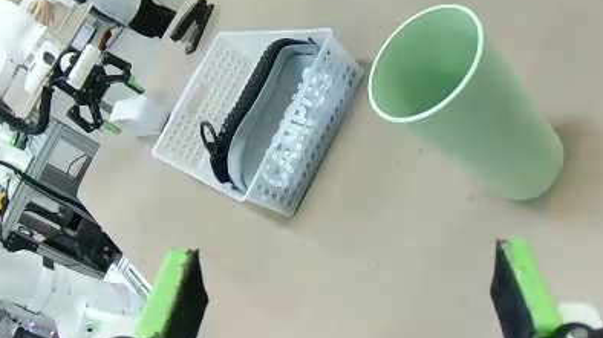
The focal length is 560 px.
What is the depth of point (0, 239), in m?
2.054
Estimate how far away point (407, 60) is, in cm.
38.0
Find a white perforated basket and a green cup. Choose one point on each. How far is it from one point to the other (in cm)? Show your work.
White perforated basket: at (329, 83), depth: about 60.4 cm
Green cup: at (476, 106), depth: about 31.5 cm
Difference in the image plane: about 8.5 cm
Depth difference = 60.4 - 31.5 = 28.9 cm
Distance = sqrt(difference in the image plane^2 + depth difference^2) = sqrt(8.5^2 + 28.9^2) = 30.1 cm
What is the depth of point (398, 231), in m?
0.488
